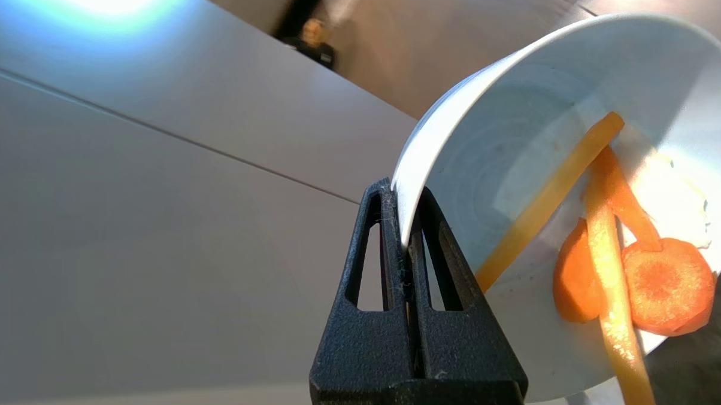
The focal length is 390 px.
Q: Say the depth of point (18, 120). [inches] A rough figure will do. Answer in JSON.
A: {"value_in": 11}
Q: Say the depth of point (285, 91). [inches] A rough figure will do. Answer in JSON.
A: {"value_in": 22}
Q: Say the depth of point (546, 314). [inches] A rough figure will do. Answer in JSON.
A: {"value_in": 7}
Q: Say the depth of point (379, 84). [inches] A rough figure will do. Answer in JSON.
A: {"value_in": 49}
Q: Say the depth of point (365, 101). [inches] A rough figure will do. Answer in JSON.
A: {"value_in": 28}
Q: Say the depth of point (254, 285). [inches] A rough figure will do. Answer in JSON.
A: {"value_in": 12}
